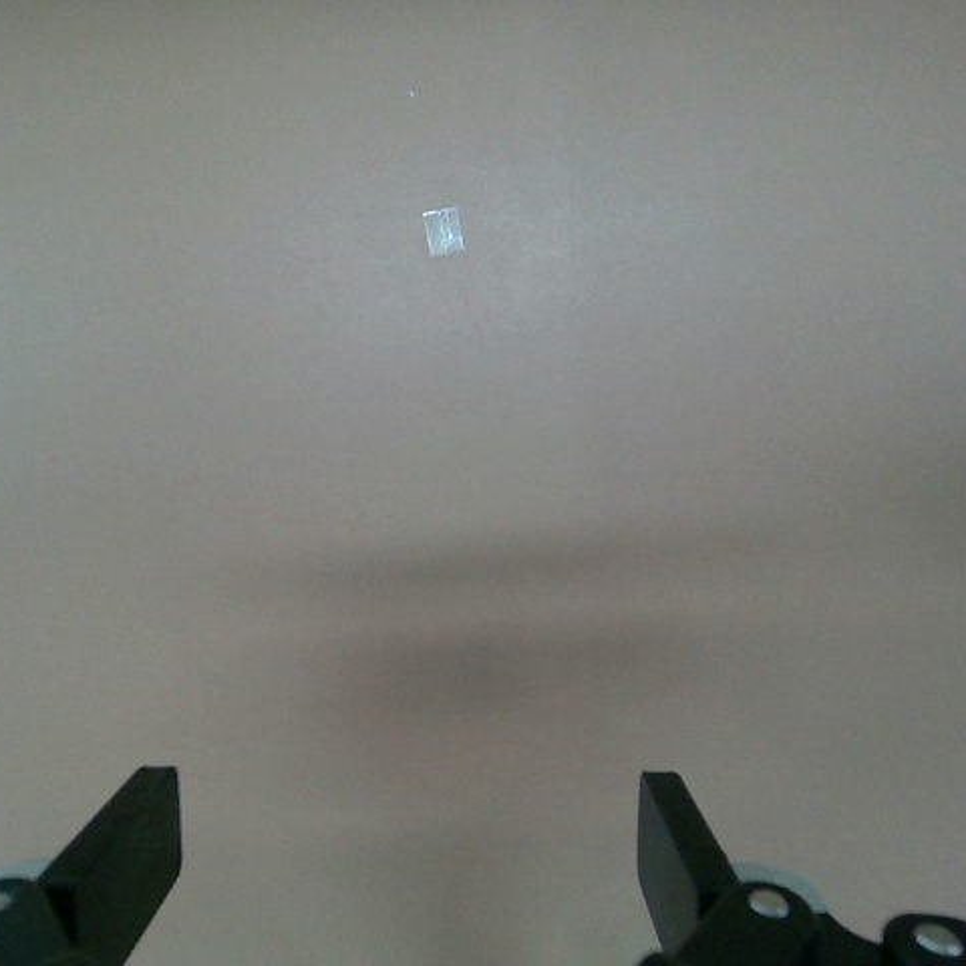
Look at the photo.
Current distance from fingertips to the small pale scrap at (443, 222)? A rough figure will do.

18in.

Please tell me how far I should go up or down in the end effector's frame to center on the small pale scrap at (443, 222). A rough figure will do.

Up 8in.

